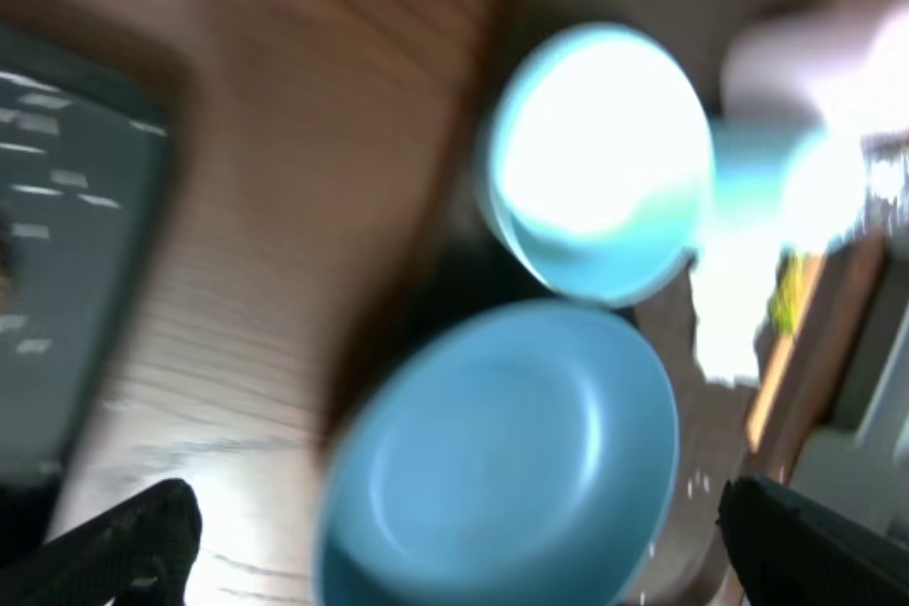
Q1. So is the light-blue bowl @ <502, 478> left of the fingers, or right of them?
[A] right
[B] left
A1. [A] right

Q2. How far does the TCP still need to travel forward to reach the level of the light-blue bowl @ <502, 478>?
[A] 29.3cm
[B] 17.0cm
[C] 50.3cm
A2. [B] 17.0cm

